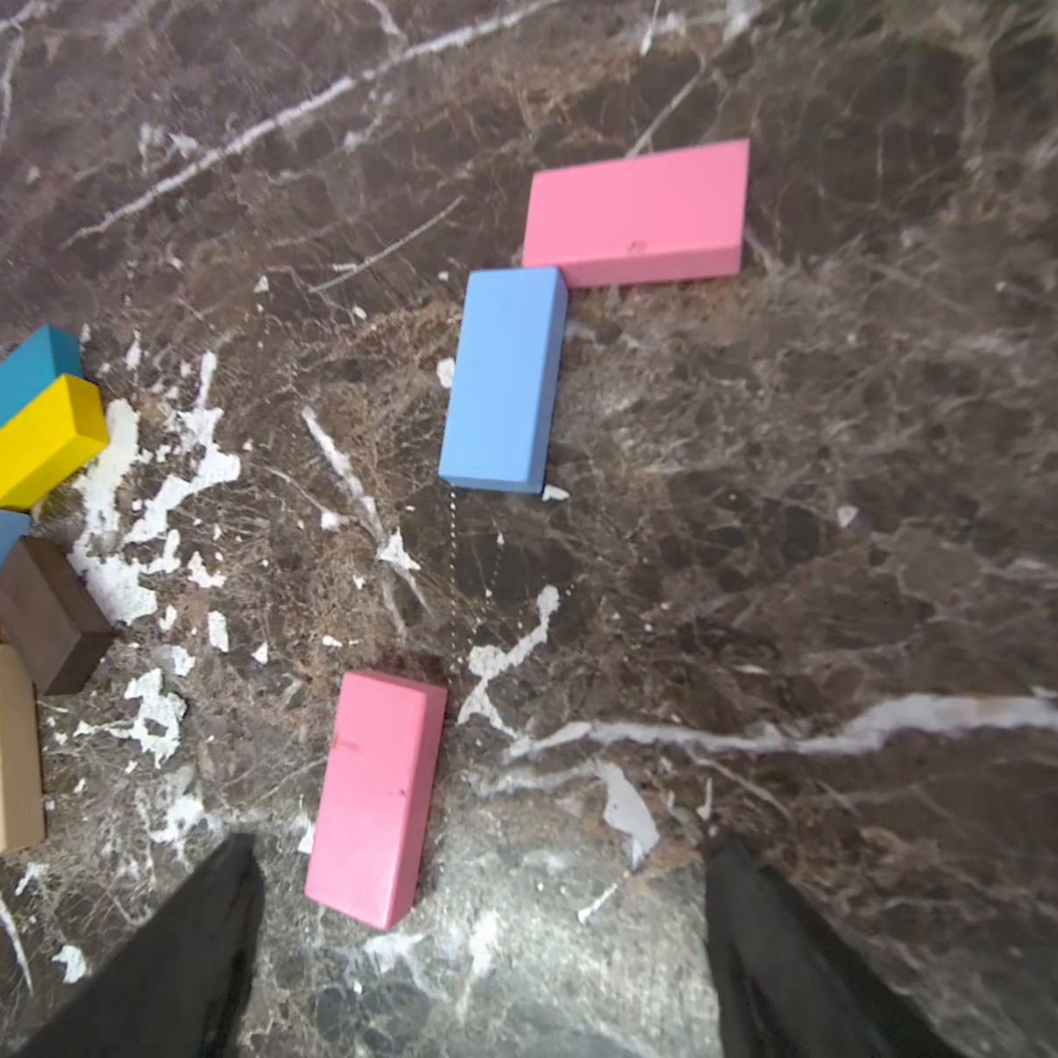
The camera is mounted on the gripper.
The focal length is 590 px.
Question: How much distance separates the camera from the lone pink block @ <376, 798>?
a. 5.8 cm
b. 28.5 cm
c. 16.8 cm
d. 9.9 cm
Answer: c. 16.8 cm

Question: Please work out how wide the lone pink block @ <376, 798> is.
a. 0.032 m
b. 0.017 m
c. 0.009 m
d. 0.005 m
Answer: a. 0.032 m

